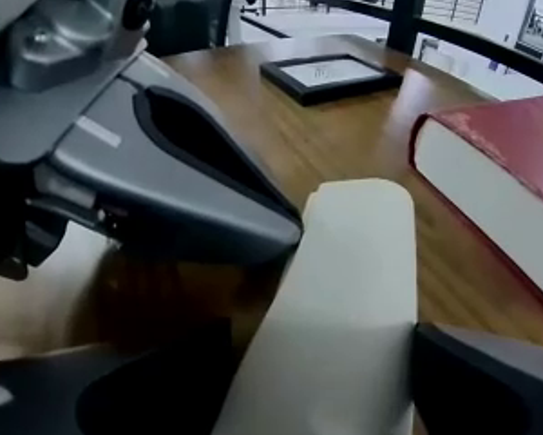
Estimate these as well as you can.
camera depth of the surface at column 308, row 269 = 10.7 cm
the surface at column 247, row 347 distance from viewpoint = 11.8 cm
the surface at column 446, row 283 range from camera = 12.6 cm
